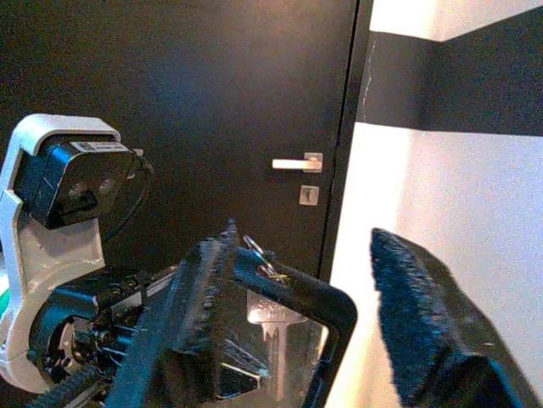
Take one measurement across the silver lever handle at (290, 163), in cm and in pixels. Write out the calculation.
Actual span ≈ 12.8 cm
Opposite edges: (272, 163), (321, 163)
Span in pixels = 321 - 272 = 49 px
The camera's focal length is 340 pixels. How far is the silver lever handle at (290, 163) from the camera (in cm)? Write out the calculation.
Distance from the camera = focal length · actual span / span in pixels = 340 · 12.8 / 49 = 88.8 cm
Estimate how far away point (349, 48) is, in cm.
84.9
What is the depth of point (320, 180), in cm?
90.4
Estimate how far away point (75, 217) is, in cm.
15.7
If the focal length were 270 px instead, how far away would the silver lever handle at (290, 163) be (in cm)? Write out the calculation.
Distance from the camera = focal length · actual span / span in pixels = 270 · 12.8 / 49 = 70.5 cm
